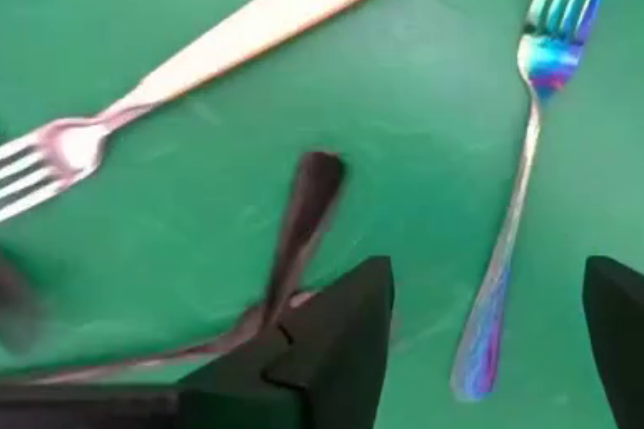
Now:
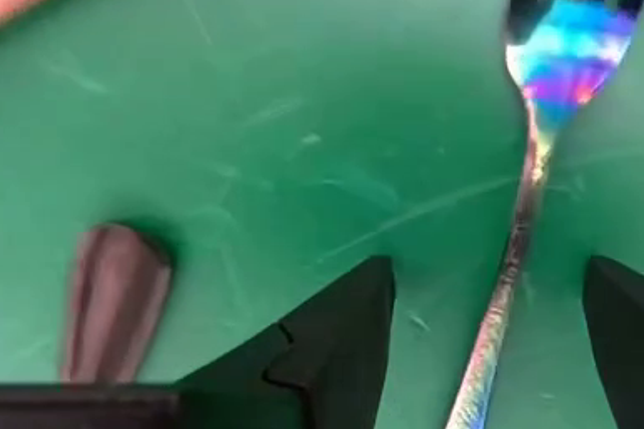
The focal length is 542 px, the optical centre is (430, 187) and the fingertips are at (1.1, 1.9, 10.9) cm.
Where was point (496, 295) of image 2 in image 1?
[515, 196]
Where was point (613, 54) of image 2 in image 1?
[573, 60]
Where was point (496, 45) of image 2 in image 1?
[513, 61]
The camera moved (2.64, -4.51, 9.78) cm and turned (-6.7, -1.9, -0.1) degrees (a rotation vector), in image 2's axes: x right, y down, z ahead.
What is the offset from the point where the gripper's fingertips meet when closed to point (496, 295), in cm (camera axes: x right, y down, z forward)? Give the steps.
Match in image 1: (515, 196)
Lens distortion: small
With the camera's turn undone = (515, 196) rotated by (6.7, 1.9, 0.1) degrees = (534, 132)
Disparity in y = 132 - 295 = -163 px
Pixels from centre = 132 - 187 = -55 px
Depth = (focal length * move down - pixels from centre * move ahead) / disparity = (542 * (-4.51) - (-55) * 9.78) / (-163) = (-2444.42 - (-537.9)) / (-163) = -1906.52 / (-163) = 11.7 cm
Right of the camera = (x - centre x) * depth / focal length = (496 - 430) * 11.7 / 542 = 1.4 cm
Down from the camera = (y - centre y) * depth / focal length = (295 - 187) * 11.7 / 542 = 2.3 cm
From the fingertips = (right, down, depth) - fingertips = (1.4, 2.3, 11.7) - (1.1, 1.9, 10.9) = (0.3, 0.4, 0.8) cm
Would the fingertips close on that exact spot? maybe
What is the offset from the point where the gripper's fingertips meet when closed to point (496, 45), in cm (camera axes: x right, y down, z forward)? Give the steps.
Match in image 1: (513, 61)
Lens distortion: small
With the camera's turn undone = (513, 61) rotated by (6.7, 1.9, 0.1) degrees = (535, -9)
Disparity in y = -9 - 45 = -54 px
Pixels from centre = -9 - 187 = -196 px
Depth = (focal length * move down - pixels from centre * move ahead) / disparity = (542 * (-4.51) - (-196) * 9.78) / (-54) = (-2444.42 - (-1916.88)) / (-54) = -527.54 / (-54) = 9.8 cm
Right of the camera = (x - centre x) * depth / focal length = (496 - 430) * 9.8 / 542 = 1.2 cm
Down from the camera = (y - centre y) * depth / focal length = (45 - 187) * 9.8 / 542 = -2.6 cm
From the fingertips = (right, down, depth) - fingertips = (1.2, -2.6, 9.8) - (1.1, 1.9, 10.9) = (0.1, -4.5, -1.1) cm
Would the fingertips close on that exact spot? no
